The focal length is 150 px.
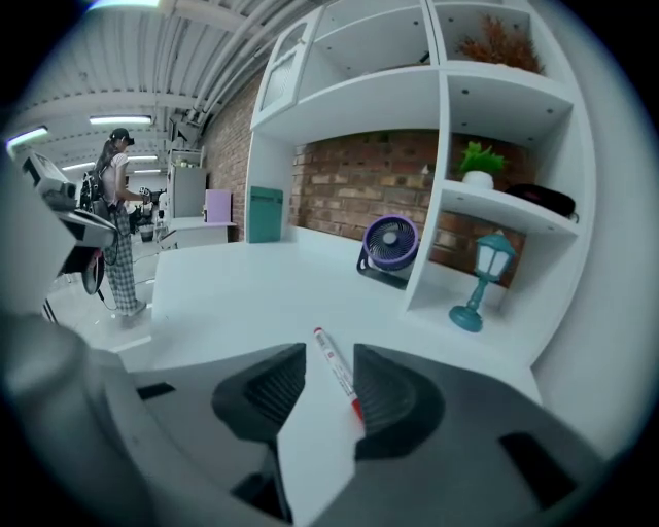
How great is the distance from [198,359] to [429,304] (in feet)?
1.415

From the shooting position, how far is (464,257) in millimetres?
429

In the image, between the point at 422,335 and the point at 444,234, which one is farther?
the point at 444,234

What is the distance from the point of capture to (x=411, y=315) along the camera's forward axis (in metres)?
0.281

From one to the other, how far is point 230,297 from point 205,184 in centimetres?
275.4

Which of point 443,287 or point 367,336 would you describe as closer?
point 367,336

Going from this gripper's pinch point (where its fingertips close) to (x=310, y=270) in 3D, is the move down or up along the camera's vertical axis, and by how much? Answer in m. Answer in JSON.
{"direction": "up", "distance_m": 0.043}

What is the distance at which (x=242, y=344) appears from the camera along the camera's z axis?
0.175 metres

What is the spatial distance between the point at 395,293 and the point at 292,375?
346 mm

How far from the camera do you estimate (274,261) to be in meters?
0.477

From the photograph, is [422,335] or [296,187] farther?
[296,187]

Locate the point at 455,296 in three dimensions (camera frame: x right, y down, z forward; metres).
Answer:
(0.352, 0.085, 0.368)

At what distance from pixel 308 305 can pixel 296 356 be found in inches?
7.67

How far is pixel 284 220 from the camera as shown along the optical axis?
77.9 cm

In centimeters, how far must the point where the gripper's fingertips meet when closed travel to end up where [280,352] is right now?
3.2

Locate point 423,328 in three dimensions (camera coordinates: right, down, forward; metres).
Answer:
(0.167, 0.112, 0.247)

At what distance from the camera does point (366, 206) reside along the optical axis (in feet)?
2.013

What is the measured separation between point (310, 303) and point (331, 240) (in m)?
0.403

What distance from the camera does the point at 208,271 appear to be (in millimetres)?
349

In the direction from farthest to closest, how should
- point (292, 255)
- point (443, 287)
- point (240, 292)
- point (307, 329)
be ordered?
point (292, 255) > point (443, 287) > point (240, 292) > point (307, 329)

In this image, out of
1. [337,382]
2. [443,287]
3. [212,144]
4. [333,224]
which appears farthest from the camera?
[212,144]

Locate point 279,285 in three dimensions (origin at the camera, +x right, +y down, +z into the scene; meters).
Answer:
(-0.117, 0.042, 0.339)

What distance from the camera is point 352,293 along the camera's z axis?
0.348 metres

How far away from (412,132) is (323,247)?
0.588 m

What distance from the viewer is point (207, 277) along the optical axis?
0.319m

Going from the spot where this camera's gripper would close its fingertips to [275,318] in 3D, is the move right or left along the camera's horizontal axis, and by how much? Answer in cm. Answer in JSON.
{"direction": "left", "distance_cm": 8.3}

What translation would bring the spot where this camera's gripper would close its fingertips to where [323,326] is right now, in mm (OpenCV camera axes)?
(-5, 41, 128)
